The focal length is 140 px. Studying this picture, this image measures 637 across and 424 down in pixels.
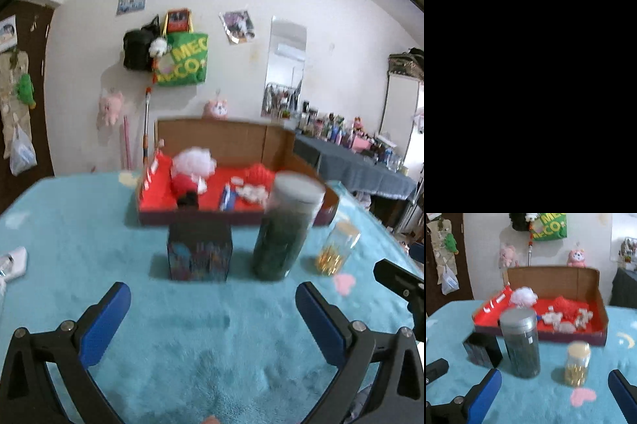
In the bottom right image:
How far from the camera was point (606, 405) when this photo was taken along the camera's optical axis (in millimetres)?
177

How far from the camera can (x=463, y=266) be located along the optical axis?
163.0 cm

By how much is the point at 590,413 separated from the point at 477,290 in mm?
1983

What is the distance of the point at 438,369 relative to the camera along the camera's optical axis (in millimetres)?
123

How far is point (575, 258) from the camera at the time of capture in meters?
1.206

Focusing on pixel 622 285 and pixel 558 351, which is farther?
pixel 622 285

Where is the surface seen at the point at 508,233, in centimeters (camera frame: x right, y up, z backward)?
(-29.4, 94.9, -135.6)

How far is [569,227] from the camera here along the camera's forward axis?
114.3 centimetres

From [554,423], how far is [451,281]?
5.233 feet

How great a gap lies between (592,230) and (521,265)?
2.807 feet

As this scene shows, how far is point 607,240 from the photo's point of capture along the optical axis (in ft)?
3.530

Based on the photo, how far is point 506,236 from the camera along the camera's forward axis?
54.29 inches

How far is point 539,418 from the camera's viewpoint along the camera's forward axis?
7.11 inches

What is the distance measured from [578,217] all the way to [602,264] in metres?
0.546

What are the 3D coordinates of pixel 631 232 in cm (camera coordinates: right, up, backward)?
(92.6, 89.9, -93.7)

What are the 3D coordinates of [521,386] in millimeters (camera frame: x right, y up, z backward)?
(-23, -126, -243)

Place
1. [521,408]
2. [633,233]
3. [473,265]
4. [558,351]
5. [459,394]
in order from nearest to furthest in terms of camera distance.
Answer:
[521,408] → [459,394] → [558,351] → [633,233] → [473,265]

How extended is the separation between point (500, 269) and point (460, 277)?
1.845 ft

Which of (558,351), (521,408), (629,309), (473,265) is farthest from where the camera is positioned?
(473,265)

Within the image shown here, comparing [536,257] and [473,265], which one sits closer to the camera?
[536,257]

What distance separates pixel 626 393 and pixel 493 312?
0.444 metres

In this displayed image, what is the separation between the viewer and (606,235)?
1054 millimetres

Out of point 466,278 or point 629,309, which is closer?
point 629,309
